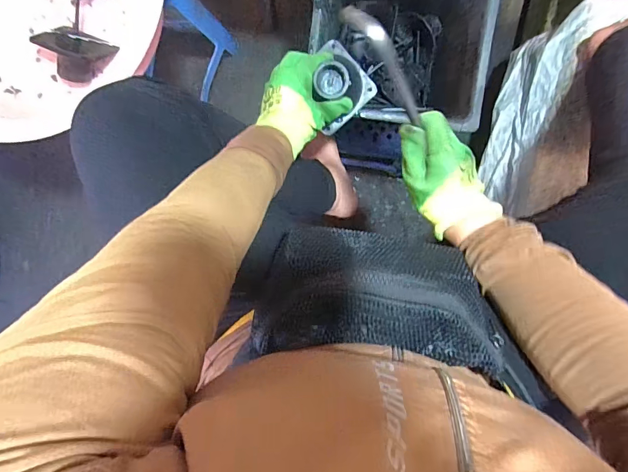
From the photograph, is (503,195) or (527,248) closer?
(527,248)

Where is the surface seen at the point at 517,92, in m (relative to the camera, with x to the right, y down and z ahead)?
(0.421, -0.297, 0.810)

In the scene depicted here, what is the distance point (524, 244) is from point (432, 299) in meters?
0.133

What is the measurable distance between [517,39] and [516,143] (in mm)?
454

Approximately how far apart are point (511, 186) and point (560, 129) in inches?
5.07

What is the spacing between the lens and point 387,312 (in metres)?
0.274

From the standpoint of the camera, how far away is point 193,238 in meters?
0.279

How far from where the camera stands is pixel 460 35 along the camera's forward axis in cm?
59.9

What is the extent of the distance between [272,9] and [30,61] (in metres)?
0.611

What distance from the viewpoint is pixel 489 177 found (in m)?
0.843

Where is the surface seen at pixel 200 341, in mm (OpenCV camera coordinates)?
(-64, 59, 219)

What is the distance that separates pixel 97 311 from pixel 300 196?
0.464 m

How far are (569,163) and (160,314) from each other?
0.730 m

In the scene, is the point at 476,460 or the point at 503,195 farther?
the point at 503,195

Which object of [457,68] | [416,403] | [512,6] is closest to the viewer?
[416,403]

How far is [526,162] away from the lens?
74.5 cm

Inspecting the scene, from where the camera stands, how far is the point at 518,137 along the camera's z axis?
2.553 ft

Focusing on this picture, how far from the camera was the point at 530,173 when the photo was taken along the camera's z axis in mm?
728

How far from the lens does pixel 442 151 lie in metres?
0.371

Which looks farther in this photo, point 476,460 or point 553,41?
point 553,41

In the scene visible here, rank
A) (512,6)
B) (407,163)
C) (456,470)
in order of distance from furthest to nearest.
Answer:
1. (512,6)
2. (407,163)
3. (456,470)

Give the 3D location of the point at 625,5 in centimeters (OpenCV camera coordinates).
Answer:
(52.6, -38.9, 66.4)

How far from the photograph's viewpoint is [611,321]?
299 millimetres
